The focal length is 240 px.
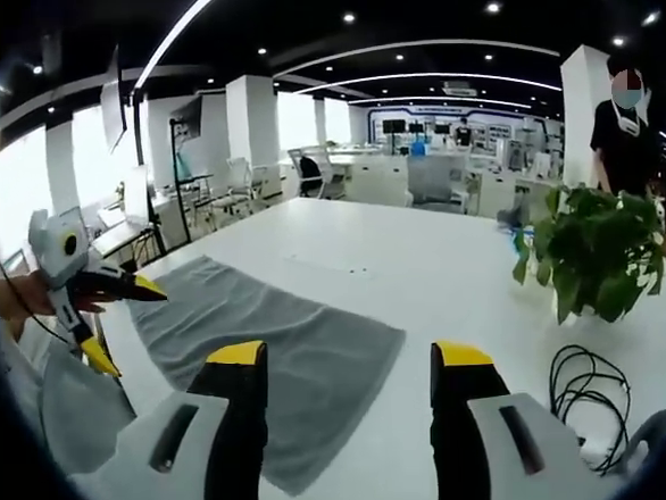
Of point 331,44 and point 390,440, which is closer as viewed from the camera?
point 390,440

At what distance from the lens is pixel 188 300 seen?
0.525 meters

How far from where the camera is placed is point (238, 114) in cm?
388.8

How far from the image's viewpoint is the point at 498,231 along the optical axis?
761mm

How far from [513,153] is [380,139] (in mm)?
4235

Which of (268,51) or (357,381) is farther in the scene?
(268,51)

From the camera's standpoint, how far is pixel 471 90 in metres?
4.372

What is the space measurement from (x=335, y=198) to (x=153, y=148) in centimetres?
387.5

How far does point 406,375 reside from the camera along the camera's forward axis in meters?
0.326

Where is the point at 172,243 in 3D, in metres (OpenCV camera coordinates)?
(-2.236, -0.060, 2.803)

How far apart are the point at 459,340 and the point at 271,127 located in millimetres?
4987

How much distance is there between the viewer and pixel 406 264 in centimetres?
62.7

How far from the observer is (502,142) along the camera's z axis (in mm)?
2511

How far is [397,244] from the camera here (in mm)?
734

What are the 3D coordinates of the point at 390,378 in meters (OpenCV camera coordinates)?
(0.086, 0.200, 0.325)

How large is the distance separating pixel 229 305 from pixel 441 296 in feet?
1.579

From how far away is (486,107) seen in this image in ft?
15.522

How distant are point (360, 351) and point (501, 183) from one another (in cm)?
247.5

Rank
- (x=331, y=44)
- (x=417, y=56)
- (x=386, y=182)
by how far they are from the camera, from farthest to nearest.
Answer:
(x=417, y=56) > (x=331, y=44) > (x=386, y=182)

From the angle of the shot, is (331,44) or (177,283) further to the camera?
(331,44)

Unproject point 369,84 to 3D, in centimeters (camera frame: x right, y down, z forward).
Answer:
(93.9, -434.3, 519.4)

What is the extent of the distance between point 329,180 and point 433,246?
2.318m

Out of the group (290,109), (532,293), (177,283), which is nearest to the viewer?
(532,293)
